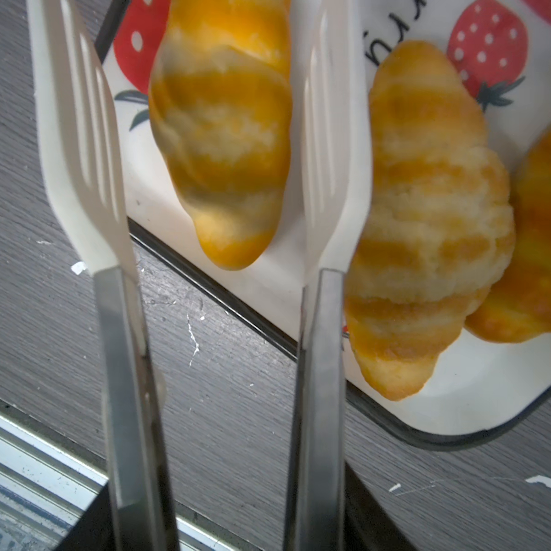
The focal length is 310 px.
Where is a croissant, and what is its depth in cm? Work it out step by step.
Location: (223, 143)
Edge pixels: (153, 135), (289, 135)
Apparent size = 289 - 153 = 136 px
True size ≈ 5.6 cm
Depth = focal length · true size / apparent size = 310 · 5.6 / 136 = 12.8 cm
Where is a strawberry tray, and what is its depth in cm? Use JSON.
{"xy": [483, 405], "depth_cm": 16.4}
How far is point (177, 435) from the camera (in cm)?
20.8
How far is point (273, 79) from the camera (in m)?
0.12
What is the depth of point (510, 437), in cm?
17.9
